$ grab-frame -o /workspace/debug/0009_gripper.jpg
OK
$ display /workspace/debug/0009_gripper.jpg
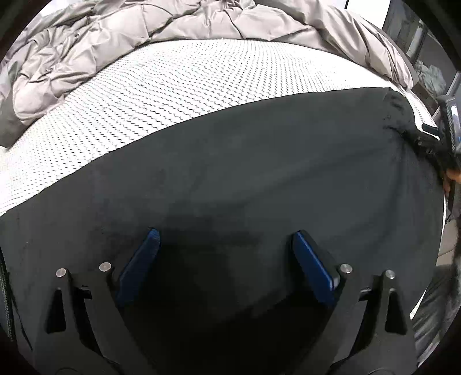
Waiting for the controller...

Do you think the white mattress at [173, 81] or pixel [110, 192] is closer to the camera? Pixel [110, 192]
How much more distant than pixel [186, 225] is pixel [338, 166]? 0.026 metres
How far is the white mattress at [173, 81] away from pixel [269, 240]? 0.249 metres
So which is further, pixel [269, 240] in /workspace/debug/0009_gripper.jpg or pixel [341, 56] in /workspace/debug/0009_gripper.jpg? Pixel [341, 56] in /workspace/debug/0009_gripper.jpg
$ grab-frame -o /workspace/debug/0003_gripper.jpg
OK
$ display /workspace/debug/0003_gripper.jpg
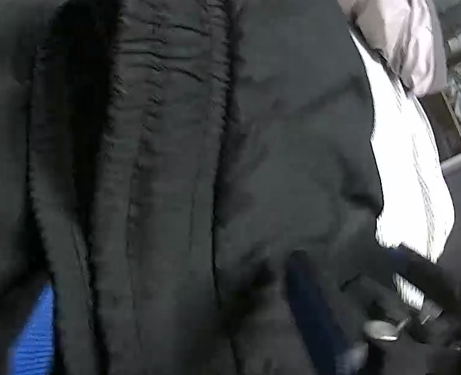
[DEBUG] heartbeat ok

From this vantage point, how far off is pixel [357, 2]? 0.666 metres
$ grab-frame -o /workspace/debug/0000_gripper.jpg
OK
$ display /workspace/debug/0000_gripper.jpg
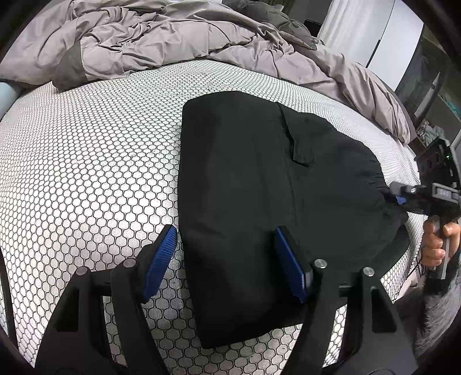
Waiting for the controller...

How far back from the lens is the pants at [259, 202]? 0.136 metres
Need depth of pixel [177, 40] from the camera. 0.432 metres
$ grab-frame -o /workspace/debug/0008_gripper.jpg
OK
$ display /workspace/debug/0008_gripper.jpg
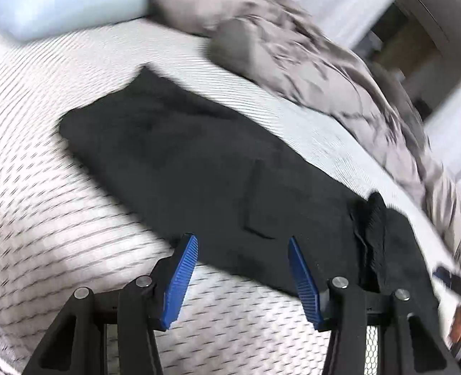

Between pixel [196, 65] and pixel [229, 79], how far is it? 0.084 metres
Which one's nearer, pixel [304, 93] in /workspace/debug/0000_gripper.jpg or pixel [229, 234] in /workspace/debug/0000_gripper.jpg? Pixel [229, 234] in /workspace/debug/0000_gripper.jpg
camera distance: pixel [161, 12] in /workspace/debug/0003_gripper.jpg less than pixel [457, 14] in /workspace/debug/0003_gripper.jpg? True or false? True
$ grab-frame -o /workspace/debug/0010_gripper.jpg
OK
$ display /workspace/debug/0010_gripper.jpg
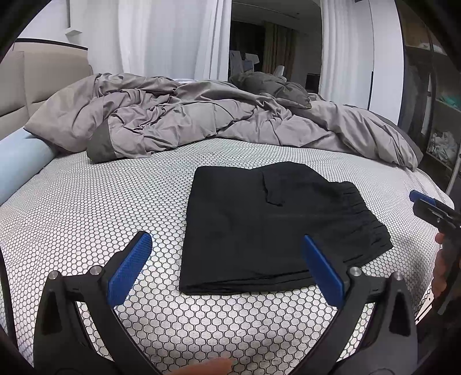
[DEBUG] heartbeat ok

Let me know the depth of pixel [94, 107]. 0.581 metres
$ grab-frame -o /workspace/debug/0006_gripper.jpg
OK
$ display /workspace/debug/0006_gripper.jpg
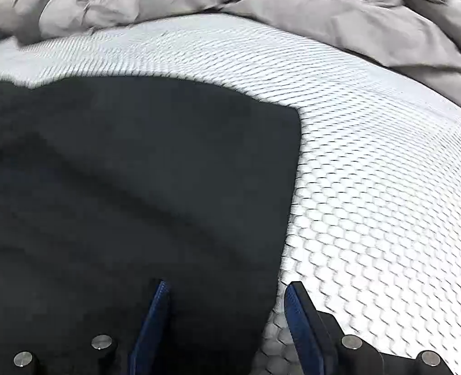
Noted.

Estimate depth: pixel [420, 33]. 0.332 metres
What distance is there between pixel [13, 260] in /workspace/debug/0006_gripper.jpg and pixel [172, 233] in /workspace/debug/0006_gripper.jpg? 0.108 metres
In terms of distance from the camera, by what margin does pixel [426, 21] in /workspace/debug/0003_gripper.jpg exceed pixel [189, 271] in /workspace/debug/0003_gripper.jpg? 0.584 metres
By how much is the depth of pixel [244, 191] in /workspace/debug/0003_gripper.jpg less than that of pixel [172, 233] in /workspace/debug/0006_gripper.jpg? 0.047 metres
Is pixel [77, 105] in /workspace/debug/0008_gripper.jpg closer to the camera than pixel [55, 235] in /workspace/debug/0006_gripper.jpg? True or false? False
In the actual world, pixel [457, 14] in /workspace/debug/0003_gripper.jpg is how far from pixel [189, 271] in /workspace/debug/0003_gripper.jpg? 2.515 metres
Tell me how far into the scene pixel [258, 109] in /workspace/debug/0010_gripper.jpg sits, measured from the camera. 0.764 metres
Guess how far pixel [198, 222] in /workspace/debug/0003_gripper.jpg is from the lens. 0.108 metres
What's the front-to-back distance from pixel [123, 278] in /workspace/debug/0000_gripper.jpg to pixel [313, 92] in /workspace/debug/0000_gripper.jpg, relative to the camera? 0.508 metres
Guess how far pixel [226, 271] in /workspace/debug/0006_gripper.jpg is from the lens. 0.153 metres
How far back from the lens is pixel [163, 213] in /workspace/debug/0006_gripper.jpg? 0.172 metres
